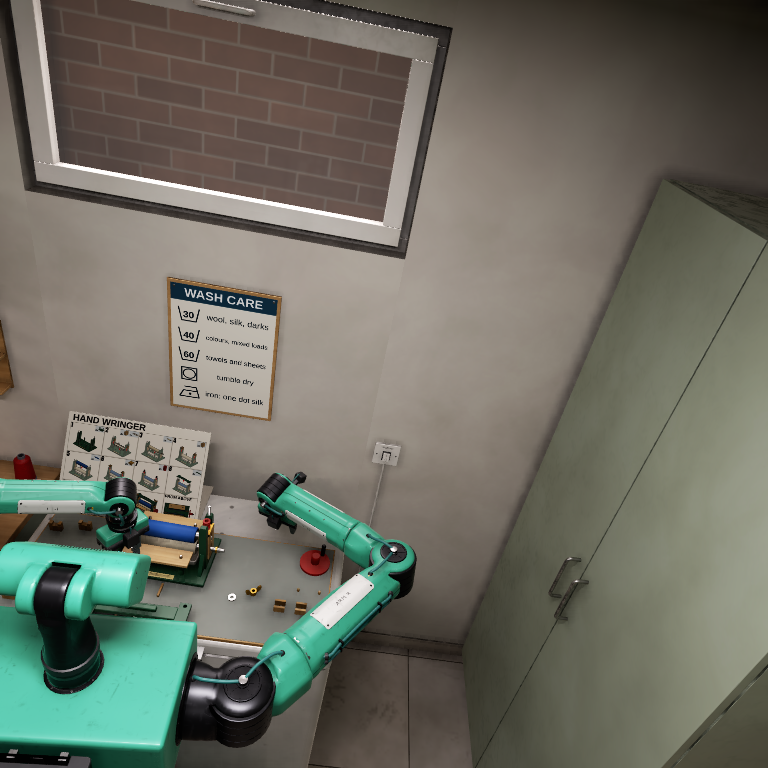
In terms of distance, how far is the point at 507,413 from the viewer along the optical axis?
1.80m

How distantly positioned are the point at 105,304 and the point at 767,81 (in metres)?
1.77

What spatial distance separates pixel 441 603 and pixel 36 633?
169.5 centimetres

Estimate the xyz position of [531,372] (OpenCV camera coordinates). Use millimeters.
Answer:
(445, -35, 1718)

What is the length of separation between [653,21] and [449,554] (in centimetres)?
173.7

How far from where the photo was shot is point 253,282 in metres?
1.59

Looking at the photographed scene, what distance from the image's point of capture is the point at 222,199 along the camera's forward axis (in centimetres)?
148.1

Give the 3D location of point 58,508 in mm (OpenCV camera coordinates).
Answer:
(-714, 273, 1249)

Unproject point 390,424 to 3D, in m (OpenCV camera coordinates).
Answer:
(0.021, 0.131, 1.837)

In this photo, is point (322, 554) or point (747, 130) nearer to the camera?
point (747, 130)

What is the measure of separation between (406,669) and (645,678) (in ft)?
4.84

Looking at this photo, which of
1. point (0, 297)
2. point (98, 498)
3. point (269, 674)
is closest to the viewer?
point (269, 674)

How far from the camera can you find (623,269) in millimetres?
1537

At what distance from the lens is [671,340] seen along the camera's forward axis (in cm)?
122.7

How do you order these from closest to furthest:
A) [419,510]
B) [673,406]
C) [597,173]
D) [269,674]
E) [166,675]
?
1. [166,675]
2. [269,674]
3. [673,406]
4. [597,173]
5. [419,510]

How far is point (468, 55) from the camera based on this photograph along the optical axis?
1.28 meters

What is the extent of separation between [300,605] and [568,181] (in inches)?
51.84

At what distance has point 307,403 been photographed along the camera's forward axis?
5.911 feet

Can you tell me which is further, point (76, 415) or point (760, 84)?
point (76, 415)

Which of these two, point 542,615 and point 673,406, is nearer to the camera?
point 673,406

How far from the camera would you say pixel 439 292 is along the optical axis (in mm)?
1588

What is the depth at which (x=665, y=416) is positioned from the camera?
1202 mm

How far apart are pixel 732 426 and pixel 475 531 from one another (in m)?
1.22
